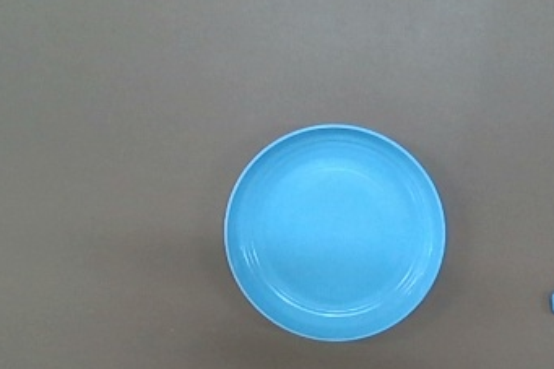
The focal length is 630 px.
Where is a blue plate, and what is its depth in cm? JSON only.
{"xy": [335, 220], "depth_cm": 58.2}
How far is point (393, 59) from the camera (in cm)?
55.5
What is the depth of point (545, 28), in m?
0.543
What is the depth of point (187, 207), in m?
0.592
